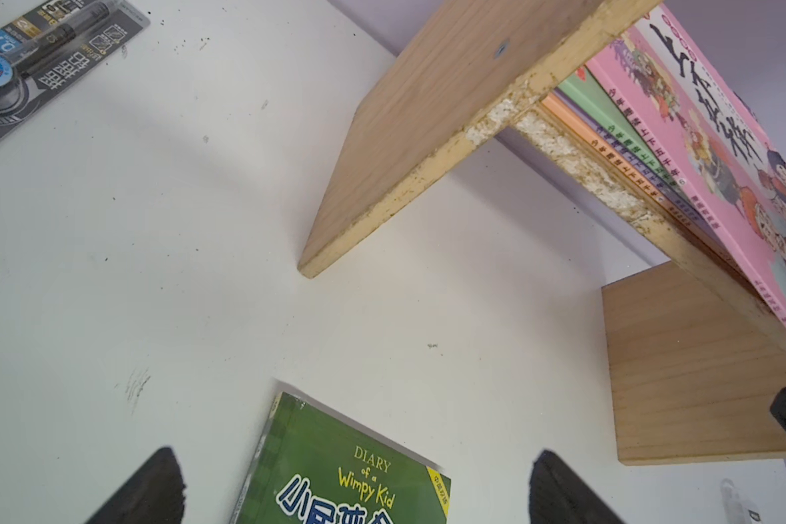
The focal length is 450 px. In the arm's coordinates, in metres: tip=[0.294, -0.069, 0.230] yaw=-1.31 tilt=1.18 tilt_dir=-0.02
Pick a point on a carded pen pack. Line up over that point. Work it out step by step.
Carded pen pack: pixel (9, 71)
Where the gripper would land: (130, 521)
Offset right in the image ≈ -0.143 m
Offset up in the image ≈ 0.230 m
Image right, in the arm's axes = (cos(yaw), sin(yaw)) = (cos(-1.31), sin(-1.31)) = (0.258, -0.966)
Image up, in the arm's axes = (-sin(yaw), cos(yaw)) = (0.966, 0.258)
Move = offset right × image right + offset up × image up = -0.143 × (0.258, -0.966) + 0.230 × (0.966, 0.258) = (0.185, 0.197) m
New position = tip + move = (0.294, -0.069) + (0.185, 0.197) = (0.479, 0.128) m
Length of the move = √(0.185² + 0.197²) = 0.270 m
Lined up before moving (within 0.02 m)? 0.270 ≥ 0.02, so no
